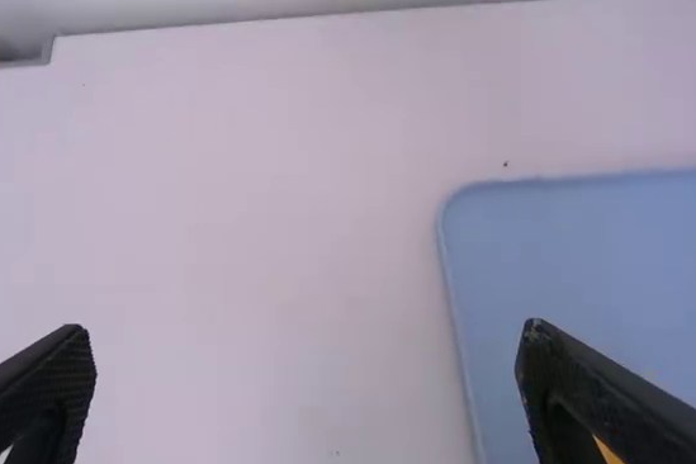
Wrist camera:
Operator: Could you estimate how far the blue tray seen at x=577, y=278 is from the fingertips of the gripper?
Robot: About 312 millimetres.
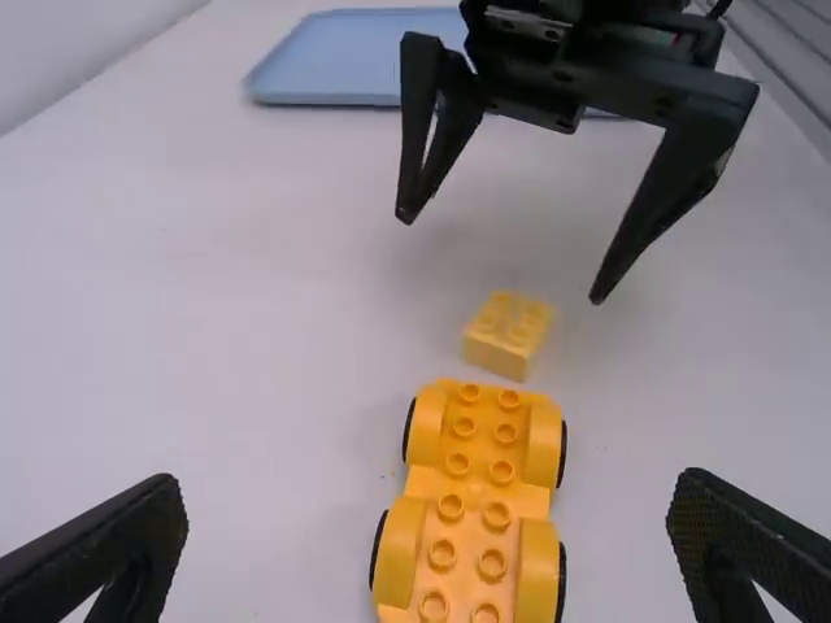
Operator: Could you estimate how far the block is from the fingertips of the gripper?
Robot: About 149 millimetres.
